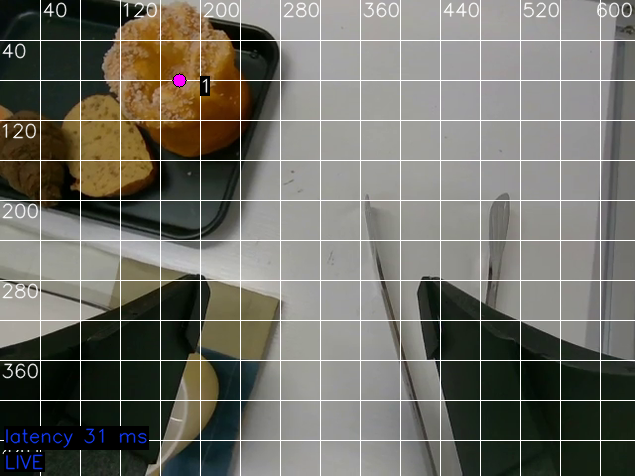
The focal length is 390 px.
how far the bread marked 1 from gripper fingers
265 millimeters

